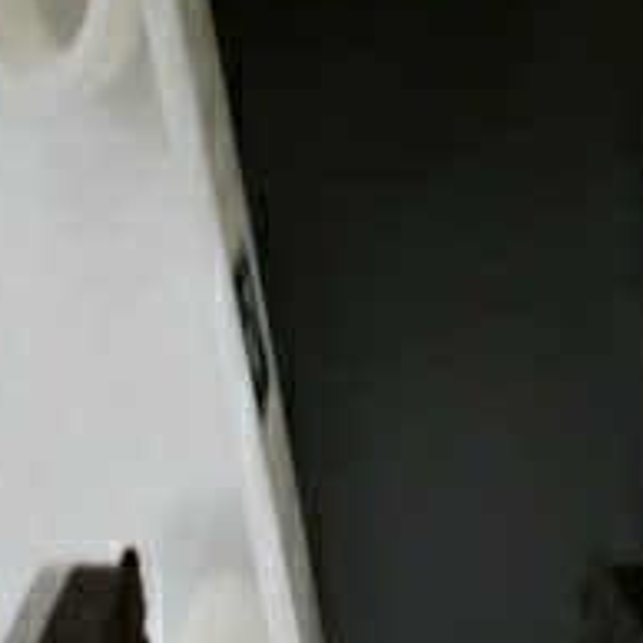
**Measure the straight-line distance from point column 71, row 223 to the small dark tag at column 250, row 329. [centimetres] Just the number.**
5.3

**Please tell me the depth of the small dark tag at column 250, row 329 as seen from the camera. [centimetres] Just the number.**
12.5

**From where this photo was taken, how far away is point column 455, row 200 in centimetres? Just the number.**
13.8

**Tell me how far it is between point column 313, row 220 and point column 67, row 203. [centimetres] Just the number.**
6.4

